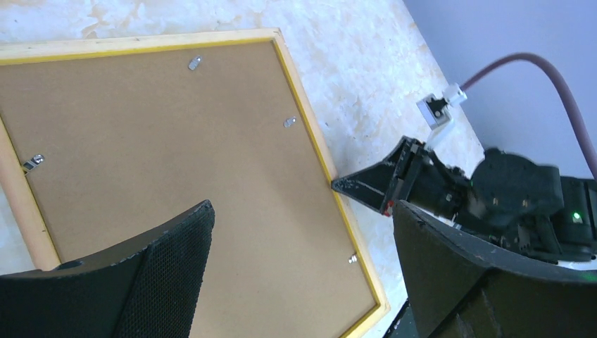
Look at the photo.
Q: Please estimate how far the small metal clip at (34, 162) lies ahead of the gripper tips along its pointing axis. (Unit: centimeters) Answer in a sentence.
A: Counting only the direction the gripper points, the small metal clip at (34, 162) is ahead of the jaw tips by 9.8 cm.
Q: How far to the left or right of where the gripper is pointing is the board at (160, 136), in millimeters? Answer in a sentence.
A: Lining my fingers up with the board at (160, 136) takes a sideways move of 158 mm to the left.
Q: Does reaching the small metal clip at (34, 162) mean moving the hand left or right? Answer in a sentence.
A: From the hand's current position, the small metal clip at (34, 162) is to the left.
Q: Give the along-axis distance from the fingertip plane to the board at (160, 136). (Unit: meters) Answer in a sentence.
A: The gripper's remaining advance to be level with the board at (160, 136) is 0.161 m.
